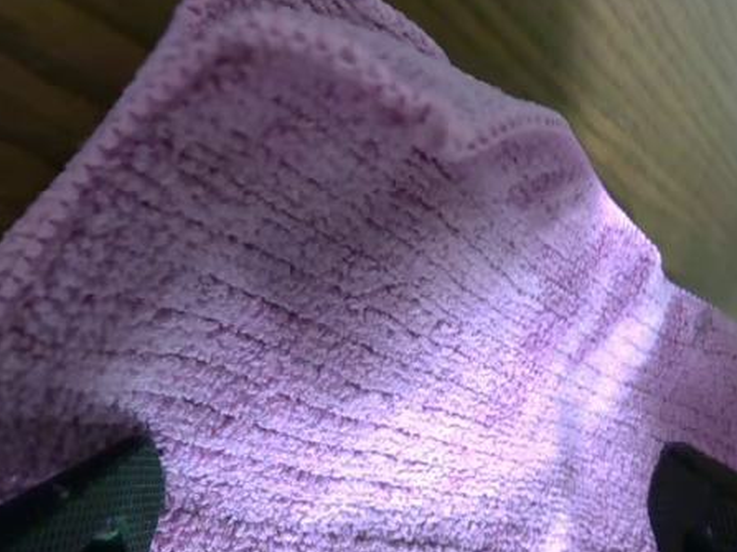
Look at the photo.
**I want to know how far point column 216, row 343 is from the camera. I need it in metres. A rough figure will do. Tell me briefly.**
It's roughly 0.09 meters from the lens.

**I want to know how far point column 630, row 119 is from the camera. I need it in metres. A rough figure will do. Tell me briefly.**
It's roughly 0.16 meters from the lens.

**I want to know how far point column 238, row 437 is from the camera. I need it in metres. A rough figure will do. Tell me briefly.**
It's roughly 0.10 meters from the lens.

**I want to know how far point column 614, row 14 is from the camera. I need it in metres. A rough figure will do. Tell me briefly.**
It's roughly 0.14 meters from the lens.

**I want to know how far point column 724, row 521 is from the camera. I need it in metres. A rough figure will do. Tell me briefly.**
It's roughly 0.07 meters from the lens.

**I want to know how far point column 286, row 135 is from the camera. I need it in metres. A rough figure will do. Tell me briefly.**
It's roughly 0.08 meters from the lens.

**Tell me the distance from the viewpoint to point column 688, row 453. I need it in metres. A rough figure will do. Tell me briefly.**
0.08 meters from the camera.

